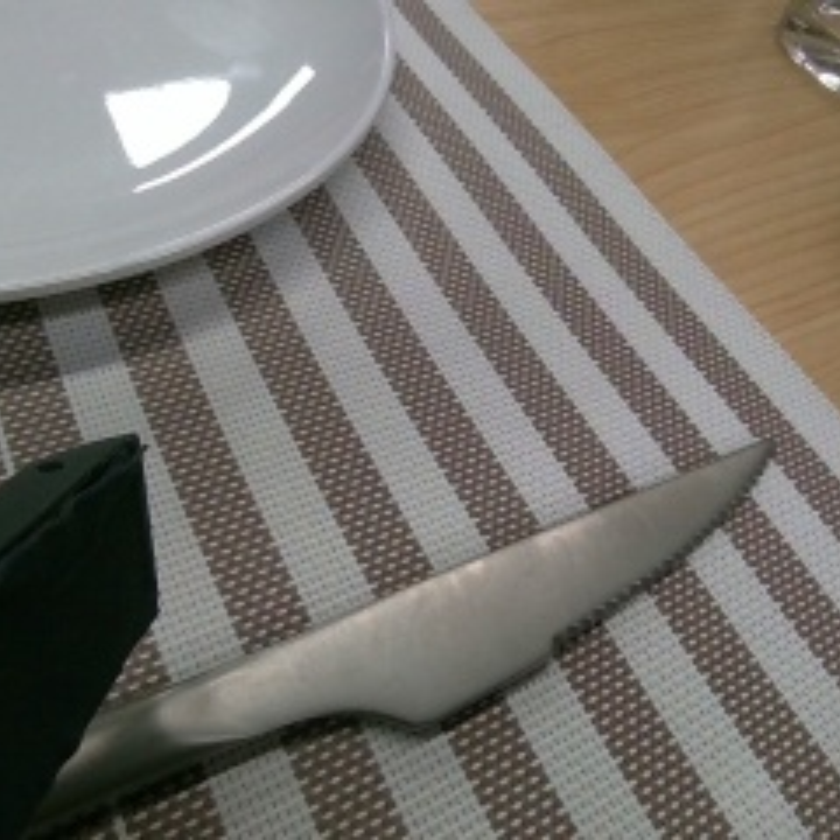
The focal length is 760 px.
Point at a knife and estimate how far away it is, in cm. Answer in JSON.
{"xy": [418, 656], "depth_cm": 12.0}
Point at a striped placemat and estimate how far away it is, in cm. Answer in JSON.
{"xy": [439, 362], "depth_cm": 15.9}
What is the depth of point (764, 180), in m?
0.224
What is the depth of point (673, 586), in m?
0.140
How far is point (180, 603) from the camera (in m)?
0.120
